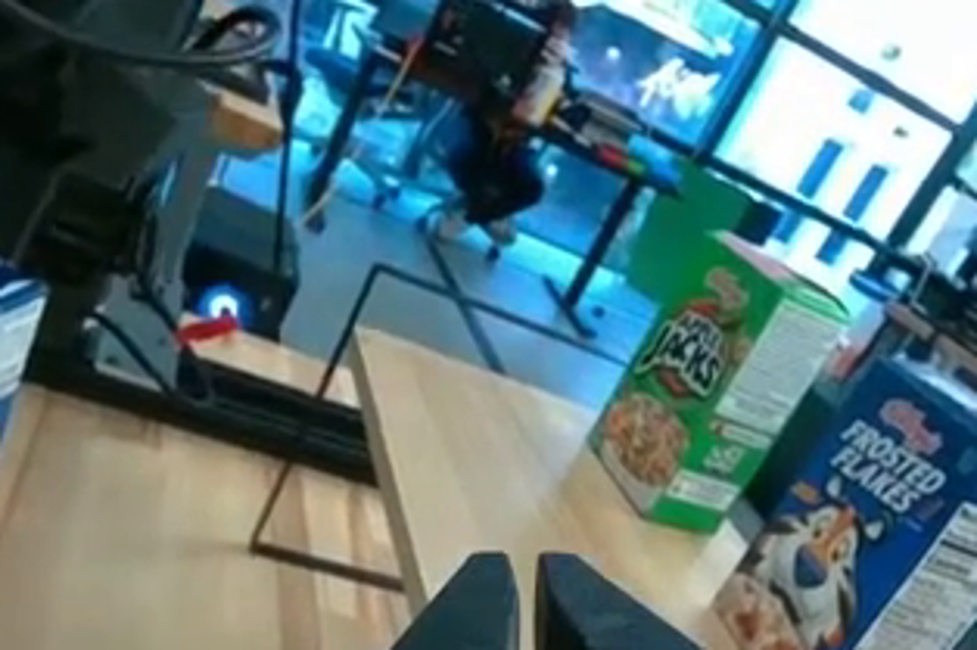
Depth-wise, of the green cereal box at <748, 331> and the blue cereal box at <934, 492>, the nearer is the blue cereal box.
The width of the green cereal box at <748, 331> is 7.9 cm.
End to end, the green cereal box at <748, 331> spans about 12.3 cm.
